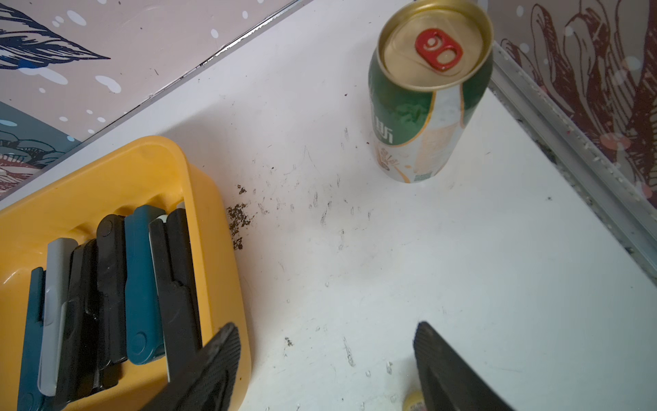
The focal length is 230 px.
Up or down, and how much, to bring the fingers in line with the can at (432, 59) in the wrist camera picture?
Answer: 3.8 inches up
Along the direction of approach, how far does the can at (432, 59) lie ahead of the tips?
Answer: Approx. 2.7 inches
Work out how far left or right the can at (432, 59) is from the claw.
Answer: 2.0 inches right
